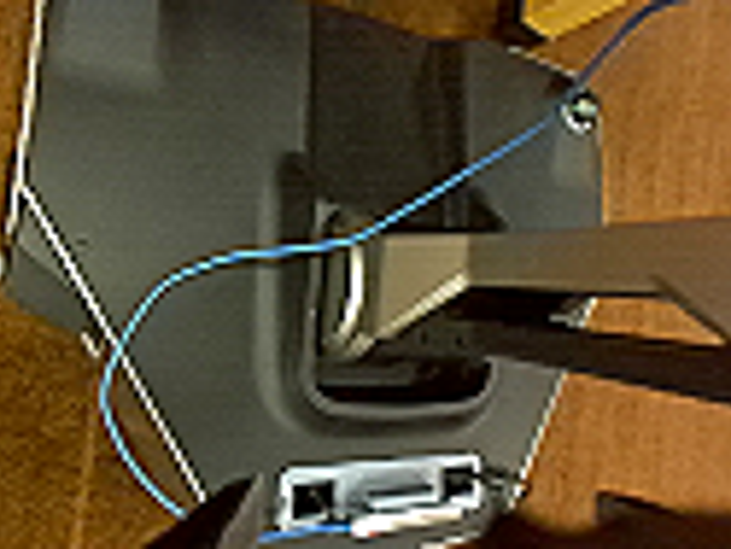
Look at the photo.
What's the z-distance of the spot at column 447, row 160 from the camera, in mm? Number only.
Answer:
601
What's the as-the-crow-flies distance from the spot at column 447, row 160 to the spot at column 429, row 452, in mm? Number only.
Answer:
313
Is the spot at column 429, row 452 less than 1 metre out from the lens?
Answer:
Yes.
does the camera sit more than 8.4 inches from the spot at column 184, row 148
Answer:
Yes.
